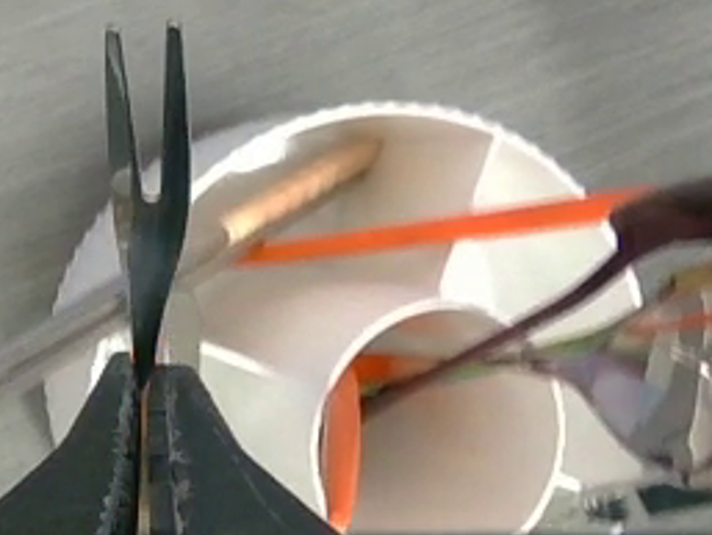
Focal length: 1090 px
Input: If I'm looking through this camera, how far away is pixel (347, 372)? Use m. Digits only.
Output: 0.257
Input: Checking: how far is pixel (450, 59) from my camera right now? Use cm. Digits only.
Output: 37.0
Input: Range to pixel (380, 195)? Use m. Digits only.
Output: 0.285
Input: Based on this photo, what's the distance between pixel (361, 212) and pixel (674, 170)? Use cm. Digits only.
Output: 17.0
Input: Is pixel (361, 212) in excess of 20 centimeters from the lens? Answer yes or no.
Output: Yes.
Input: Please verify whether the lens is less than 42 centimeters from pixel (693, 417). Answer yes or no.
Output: Yes.
